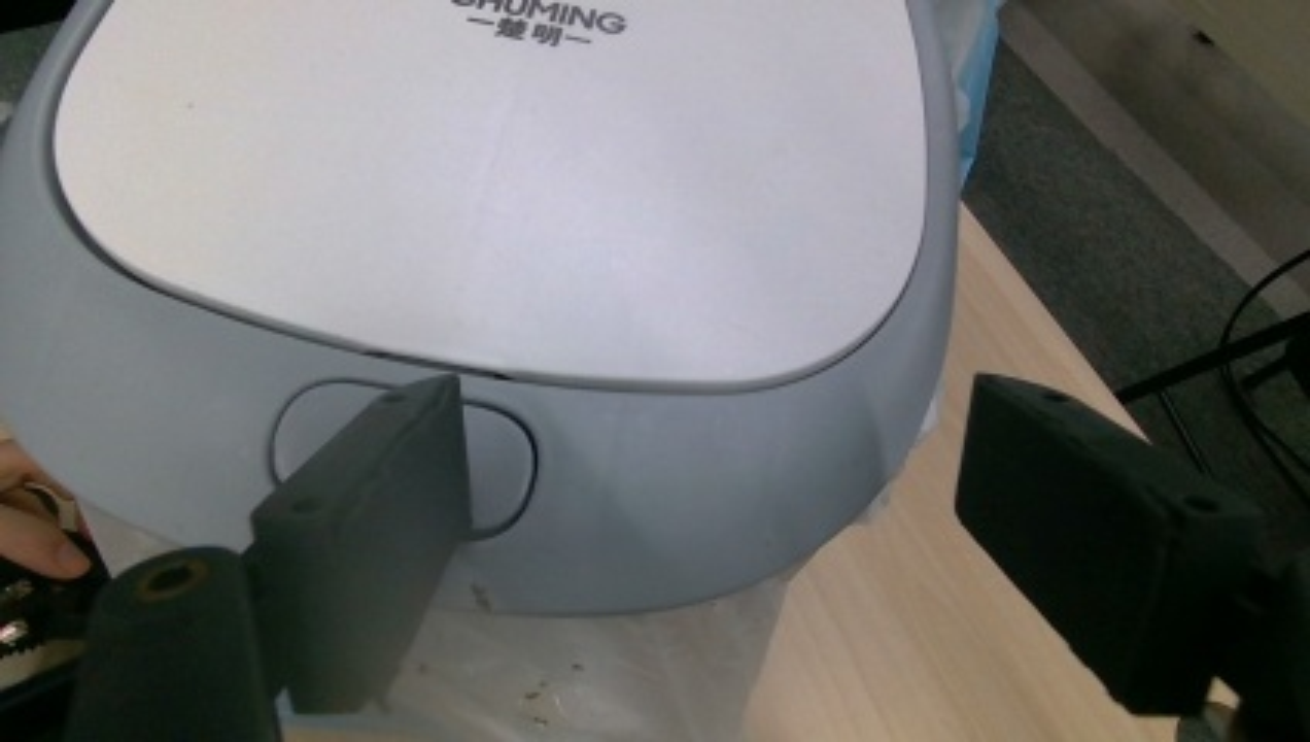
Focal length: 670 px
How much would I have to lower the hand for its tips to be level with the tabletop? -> 25.1 cm.
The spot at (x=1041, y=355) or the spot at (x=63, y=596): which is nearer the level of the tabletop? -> The spot at (x=1041, y=355).
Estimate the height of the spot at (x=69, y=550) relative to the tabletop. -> 8.6 cm.
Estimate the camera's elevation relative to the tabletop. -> 35.5 cm.
